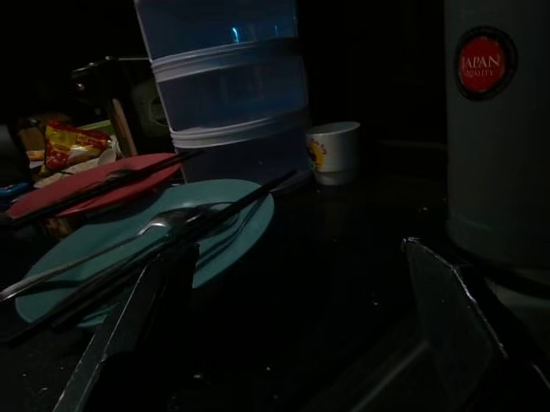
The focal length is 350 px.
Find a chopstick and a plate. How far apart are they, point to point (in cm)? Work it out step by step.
Chopstick: at (104, 188), depth ~ 41.1 cm
Plate: at (101, 233), depth ~ 35.8 cm
Offset in the image plane ~ 5.4 cm
Depth offset = 41.1 - 35.8 = 5.3 cm
Straight-line distance = sqrt(offset in the image plane**2 + depth offset**2) = sqrt(5.4**2 + 5.3**2) = 7.6 cm
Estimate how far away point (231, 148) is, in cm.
51.2
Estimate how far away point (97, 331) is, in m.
0.069
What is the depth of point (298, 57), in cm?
51.6
